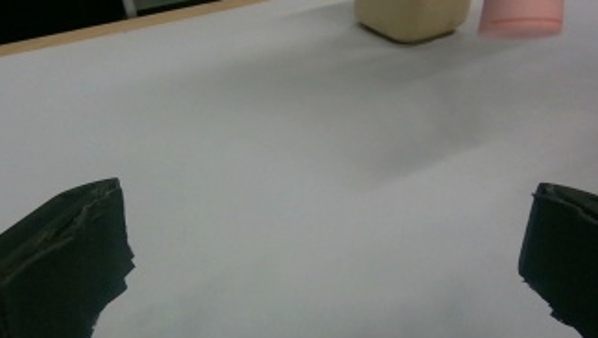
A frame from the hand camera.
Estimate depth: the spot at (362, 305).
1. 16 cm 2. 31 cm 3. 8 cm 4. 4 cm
1
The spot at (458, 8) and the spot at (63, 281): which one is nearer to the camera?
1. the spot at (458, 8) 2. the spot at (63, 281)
2
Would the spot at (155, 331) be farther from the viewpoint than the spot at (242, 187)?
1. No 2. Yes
1
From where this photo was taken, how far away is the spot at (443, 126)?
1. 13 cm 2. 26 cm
2
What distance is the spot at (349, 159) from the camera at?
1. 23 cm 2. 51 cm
1
